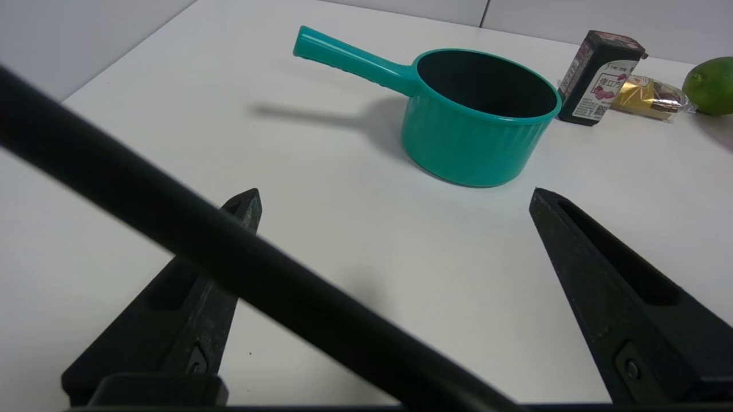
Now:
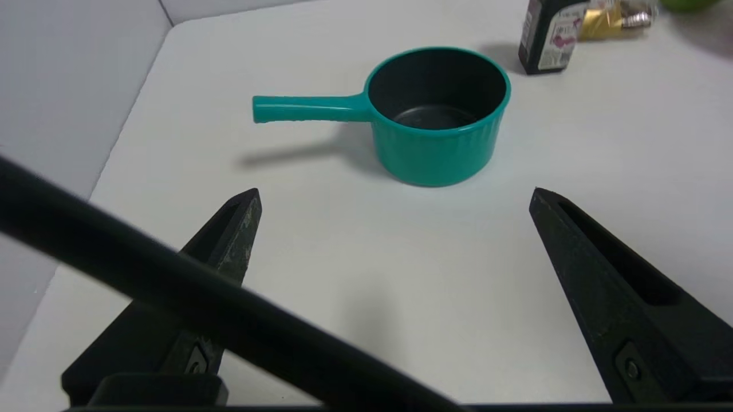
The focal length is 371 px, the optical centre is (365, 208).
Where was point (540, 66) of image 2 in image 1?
[575, 113]
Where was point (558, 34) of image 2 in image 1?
[600, 85]
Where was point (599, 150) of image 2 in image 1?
[626, 198]
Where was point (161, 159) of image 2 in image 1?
[169, 83]
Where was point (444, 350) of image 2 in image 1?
[445, 344]
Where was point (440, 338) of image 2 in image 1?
[442, 330]
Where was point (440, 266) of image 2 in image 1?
[453, 258]
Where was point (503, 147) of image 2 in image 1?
[531, 170]
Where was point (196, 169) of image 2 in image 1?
[205, 102]
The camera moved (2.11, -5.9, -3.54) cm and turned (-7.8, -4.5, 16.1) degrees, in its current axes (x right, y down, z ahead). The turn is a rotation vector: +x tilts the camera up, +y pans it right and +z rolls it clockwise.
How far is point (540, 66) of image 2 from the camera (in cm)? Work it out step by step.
Same point in image 1: (575, 113)
Lens distortion: small
Corrected for the turn = (575, 113) rotated by (7.8, 4.5, -16.1) degrees = (582, -15)
Shift in y = -15 - 66 = -81 px
Pixels from centre = -15 - 208 = -223 px
Depth = (focal length × move down - pixels from centre × move ahead) / shift = (371 × (-5.9) - (-223) × (-3.54)) / (-81) = (-2188.9 - 789.42) / (-81) = -2978.32 / (-81) = 36.8 cm
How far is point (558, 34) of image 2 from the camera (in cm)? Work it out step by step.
Same point in image 1: (600, 85)
Lens distortion: small
Corrected for the turn = (600, 85) rotated by (7.8, 4.5, -16.1) degrees = (604, -57)
Shift in y = -57 - 34 = -91 px
Pixels from centre = -57 - 208 = -265 px
Depth = (focal length × move down - pixels from centre × move ahead) / shift = (371 × (-5.9) - (-265) × (-3.54)) / (-91) = (-2188.9 - 938.1) / (-91) = -3127 / (-91) = 34.4 cm
